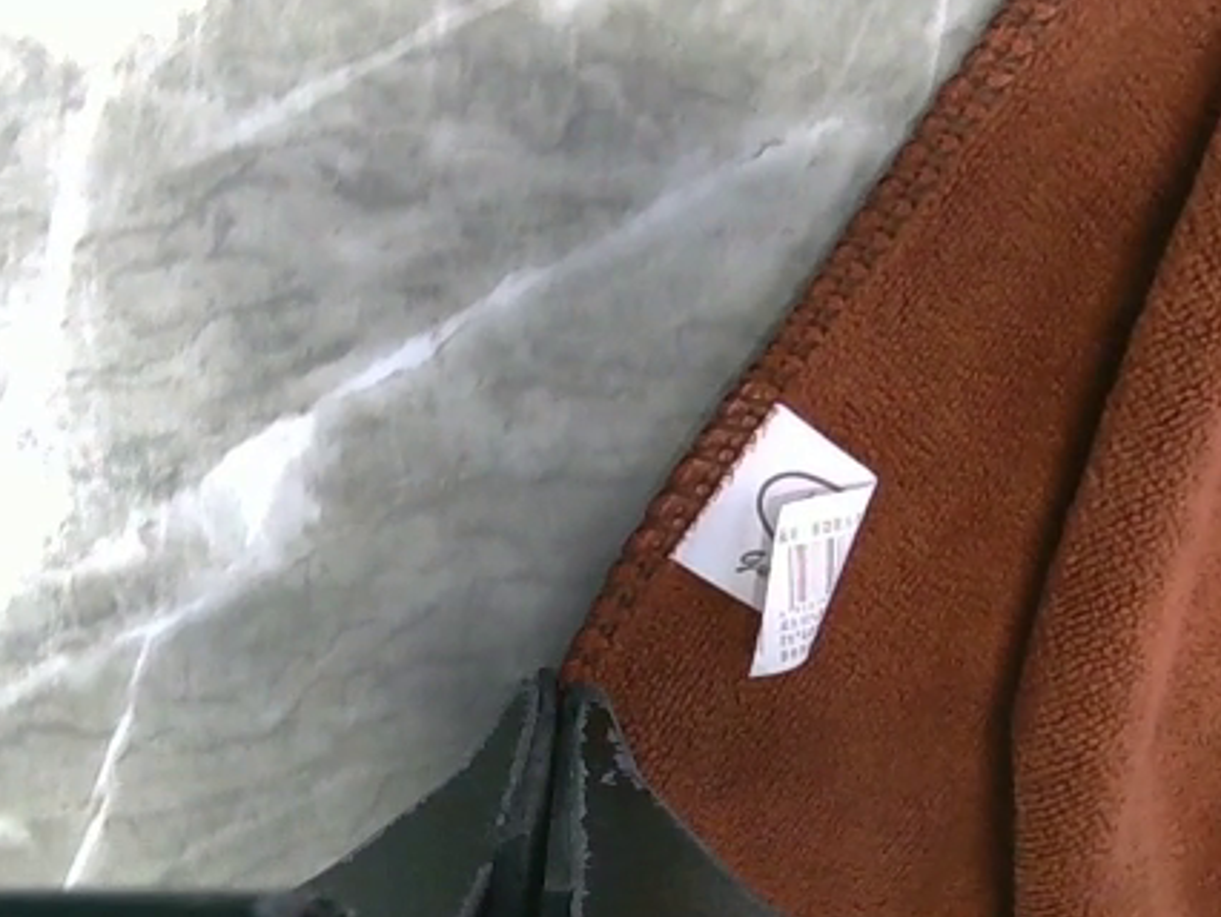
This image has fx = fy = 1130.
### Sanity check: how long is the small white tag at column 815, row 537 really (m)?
0.027 m

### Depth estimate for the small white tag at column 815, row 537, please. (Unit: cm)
15.2 cm

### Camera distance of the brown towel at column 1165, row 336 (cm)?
14.9 cm

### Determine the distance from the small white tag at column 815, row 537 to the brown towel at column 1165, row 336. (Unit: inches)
2.1 in

